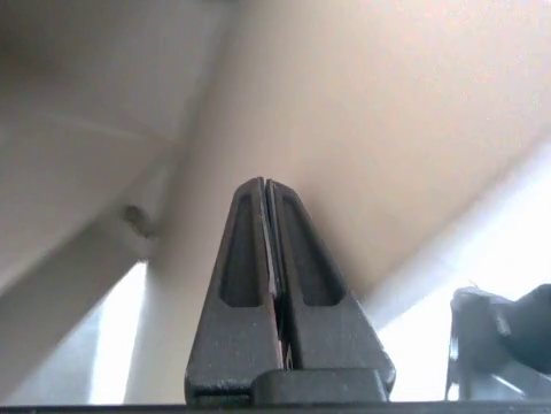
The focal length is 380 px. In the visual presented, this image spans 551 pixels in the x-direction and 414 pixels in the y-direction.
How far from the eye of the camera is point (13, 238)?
344mm

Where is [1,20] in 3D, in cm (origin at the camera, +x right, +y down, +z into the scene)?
(-40.4, -27.6, 51.8)

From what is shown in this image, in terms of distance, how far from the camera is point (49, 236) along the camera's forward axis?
36.2 centimetres

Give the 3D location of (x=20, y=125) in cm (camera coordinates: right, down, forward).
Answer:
(-32.2, -10.3, 44.5)

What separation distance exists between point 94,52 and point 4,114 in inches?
5.66

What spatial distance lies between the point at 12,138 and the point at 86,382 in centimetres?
46.7

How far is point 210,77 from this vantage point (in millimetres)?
447

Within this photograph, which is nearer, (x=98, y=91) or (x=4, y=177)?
(x=4, y=177)

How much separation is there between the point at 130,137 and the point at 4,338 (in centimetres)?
35.3

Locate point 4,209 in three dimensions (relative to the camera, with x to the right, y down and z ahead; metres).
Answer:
(-0.279, 0.003, 0.360)

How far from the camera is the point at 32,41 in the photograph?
52.1cm

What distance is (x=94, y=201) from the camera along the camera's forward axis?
0.41 meters

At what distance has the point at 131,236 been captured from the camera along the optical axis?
0.69m

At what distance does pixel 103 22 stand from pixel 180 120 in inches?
6.10

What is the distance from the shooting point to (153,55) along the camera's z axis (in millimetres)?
468

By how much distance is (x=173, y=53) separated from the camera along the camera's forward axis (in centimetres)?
45.5

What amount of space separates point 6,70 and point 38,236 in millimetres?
304

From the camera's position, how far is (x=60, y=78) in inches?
21.03

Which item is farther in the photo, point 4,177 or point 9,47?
point 9,47

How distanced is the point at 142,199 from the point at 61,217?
0.744 feet
